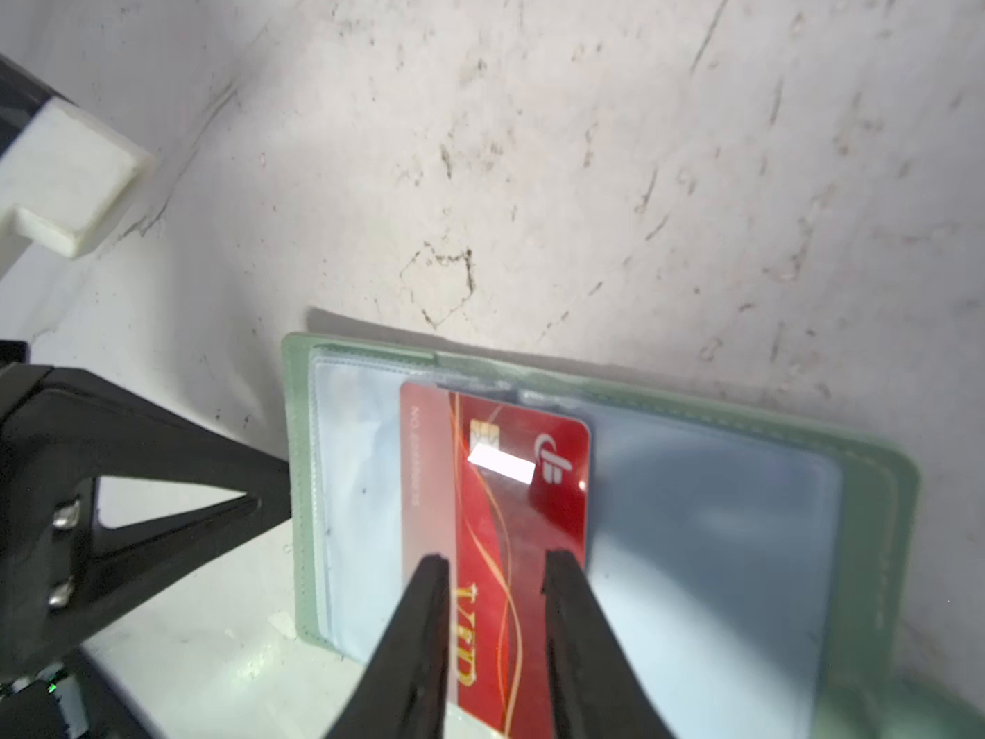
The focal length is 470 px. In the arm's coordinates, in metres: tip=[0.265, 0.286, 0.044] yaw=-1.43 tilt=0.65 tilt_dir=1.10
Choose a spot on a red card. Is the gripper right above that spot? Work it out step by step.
Red card: pixel (504, 497)
Going straight down, the gripper lands at: (550, 520)
Offset right in the image ≈ -0.014 m
Offset up in the image ≈ 0.003 m
Image right, in the arm's axes = (cos(yaw), sin(yaw)) = (cos(-1.43), sin(-1.43)) = (0.140, -0.990)
Image up, in the arm's axes = (-sin(yaw), cos(yaw)) = (0.990, 0.140)
Move = offset right × image right + offset up × image up = -0.014 × (0.140, -0.990) + 0.003 × (0.990, 0.140) = (0.001, 0.014) m
Target = tip + move = (0.265, 0.286) + (0.001, 0.014) = (0.266, 0.300) m
Distance to move = √(0.001² + 0.014²) = 0.014 m
Lined up (within 0.02 m)? 0.014 < 0.02, so yes
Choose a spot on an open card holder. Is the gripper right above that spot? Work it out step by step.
Open card holder: pixel (300, 482)
Going straight down, the gripper lands at: (550, 520)
Offset right in the image ≈ -0.091 m
Offset up in the image ≈ -0.010 m, after correcting for the viewing angle (in raw pixels, the point is above the landing spot)
Image right, in the arm's axes = (cos(yaw), sin(yaw)) = (cos(-1.43), sin(-1.43)) = (0.140, -0.990)
Image up, in the arm's axes = (-sin(yaw), cos(yaw)) = (0.990, 0.140)
Move = offset right × image right + offset up × image up = -0.091 × (0.140, -0.990) + (-0.010) × (0.990, 0.140) = (-0.023, 0.089) m
Target = tip + move = (0.265, 0.286) + (-0.023, 0.089) = (0.242, 0.375) m
Distance to move = √((-0.023)² + 0.089²) = 0.092 m
Lined up (within 0.02 m)? 0.092 ≥ 0.02, so no
